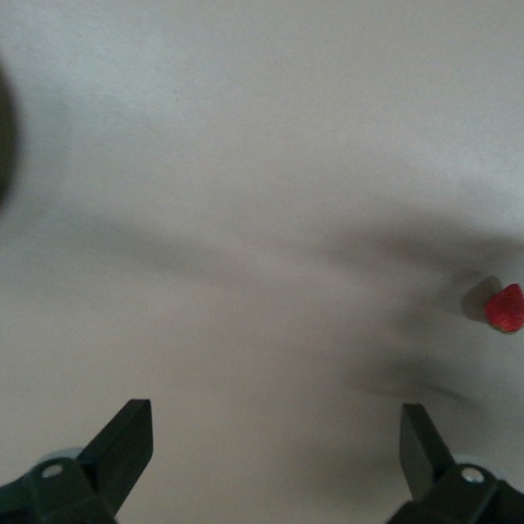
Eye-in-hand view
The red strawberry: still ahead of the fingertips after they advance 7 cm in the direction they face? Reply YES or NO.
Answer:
YES
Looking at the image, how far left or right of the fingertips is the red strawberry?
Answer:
right: 16.3 cm
